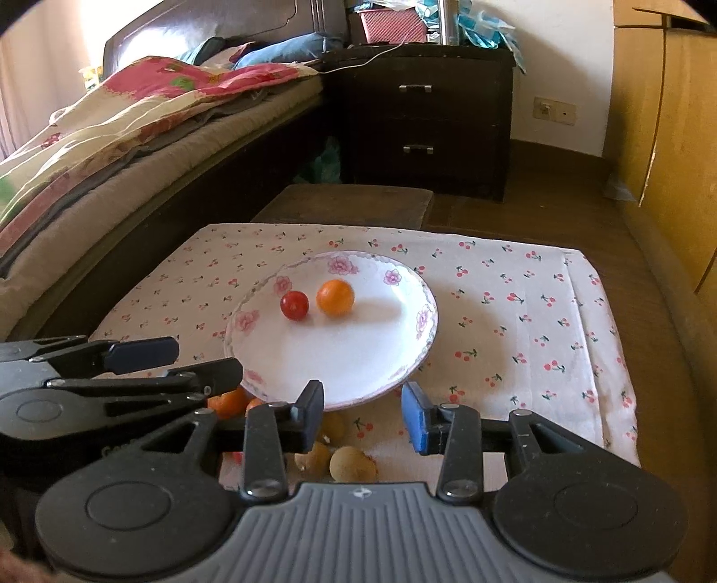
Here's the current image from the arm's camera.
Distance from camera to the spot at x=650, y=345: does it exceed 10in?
yes
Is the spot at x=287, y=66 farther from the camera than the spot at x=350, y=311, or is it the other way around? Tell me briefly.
The spot at x=287, y=66, by depth.
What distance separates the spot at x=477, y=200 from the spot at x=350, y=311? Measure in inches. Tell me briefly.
Best guess: 33.0in.
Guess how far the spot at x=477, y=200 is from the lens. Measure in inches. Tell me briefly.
38.7in, roughly.
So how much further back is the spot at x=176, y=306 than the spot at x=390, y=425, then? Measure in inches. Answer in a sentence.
It's 4.7in deeper.
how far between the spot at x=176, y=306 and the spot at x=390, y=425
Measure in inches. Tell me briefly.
11.4in or so.
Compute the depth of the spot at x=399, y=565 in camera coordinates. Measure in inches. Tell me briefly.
About 1.5in from the camera.
